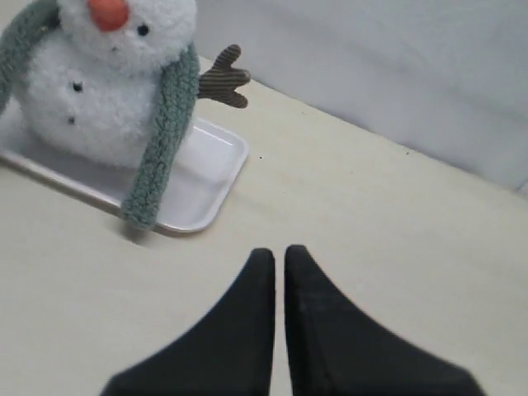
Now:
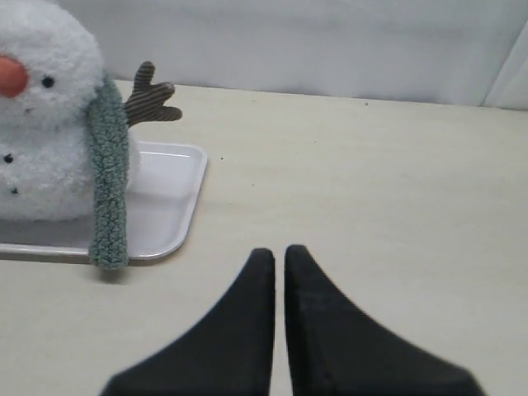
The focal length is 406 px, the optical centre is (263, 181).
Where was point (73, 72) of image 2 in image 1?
[170, 29]
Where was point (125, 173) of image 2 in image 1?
[180, 142]
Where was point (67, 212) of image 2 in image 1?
[110, 159]
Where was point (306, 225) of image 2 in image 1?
[326, 249]
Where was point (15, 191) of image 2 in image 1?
[72, 120]
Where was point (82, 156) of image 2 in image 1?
[145, 110]
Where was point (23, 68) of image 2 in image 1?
[127, 9]
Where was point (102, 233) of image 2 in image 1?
[141, 191]
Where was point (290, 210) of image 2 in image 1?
[314, 229]
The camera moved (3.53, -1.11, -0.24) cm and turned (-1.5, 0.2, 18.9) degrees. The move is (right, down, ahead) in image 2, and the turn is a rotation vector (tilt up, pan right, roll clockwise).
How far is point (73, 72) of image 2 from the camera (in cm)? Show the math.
In image 1: (170, 29)
Lens distortion: small
Corrected for the turn = (170, 29) rotated by (1.5, -0.2, -18.9) degrees = (121, 56)
Disparity in x = 121 - 73 = 48 px
Pixels from centre = 121 - 263 = -142 px
Depth = (focal length * move right - pixels from centre * move ahead) / disparity = (406 * 3.53 - (-142) * (-0.24)) / 48 = (1433.18 - 34.08) / 48 = 1399.1 / 48 = 29.1 cm
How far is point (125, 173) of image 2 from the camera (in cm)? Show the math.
In image 1: (180, 142)
Lens distortion: small
Corrected for the turn = (180, 142) rotated by (1.5, -0.2, -18.9) degrees = (168, 161)
Disparity in x = 168 - 125 = 43 px
Pixels from centre = 168 - 263 = -95 px
Depth = (focal length * move right - pixels from centre * move ahead) / disparity = (406 * 3.53 - (-95) * (-0.24)) / 43 = (1433.18 - 22.8) / 43 = 1410.38 / 43 = 32.8 cm
